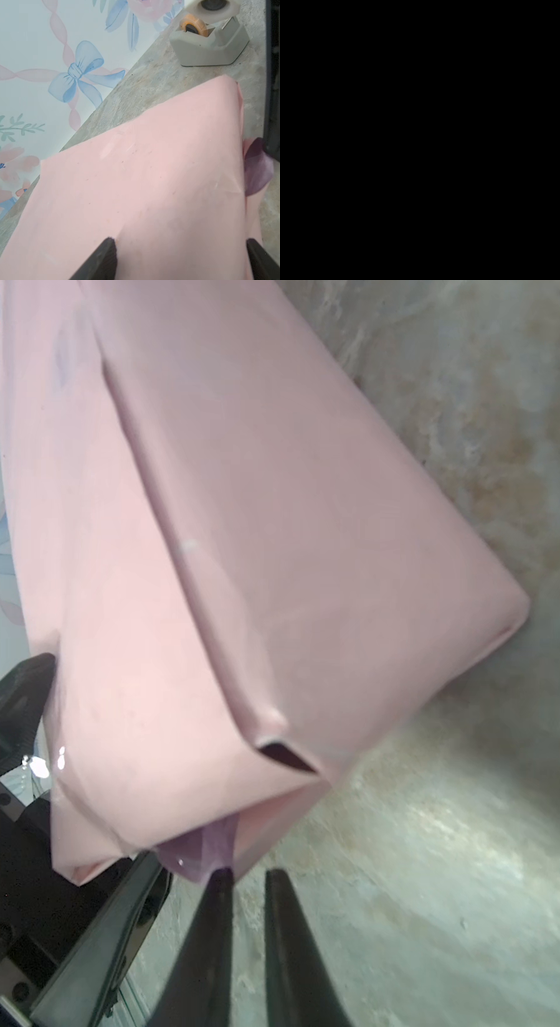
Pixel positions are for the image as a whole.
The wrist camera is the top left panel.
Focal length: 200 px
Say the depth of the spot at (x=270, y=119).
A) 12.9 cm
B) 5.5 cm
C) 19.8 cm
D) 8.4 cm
D) 8.4 cm
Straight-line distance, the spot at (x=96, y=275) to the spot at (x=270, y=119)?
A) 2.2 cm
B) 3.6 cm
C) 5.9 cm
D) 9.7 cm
D) 9.7 cm
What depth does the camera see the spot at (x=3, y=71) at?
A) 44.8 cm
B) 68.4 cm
A) 44.8 cm
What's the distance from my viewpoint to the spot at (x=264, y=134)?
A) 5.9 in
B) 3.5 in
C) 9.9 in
B) 3.5 in
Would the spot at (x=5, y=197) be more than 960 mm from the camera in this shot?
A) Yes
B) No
B) No
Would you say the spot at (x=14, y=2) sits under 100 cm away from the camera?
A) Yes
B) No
A) Yes
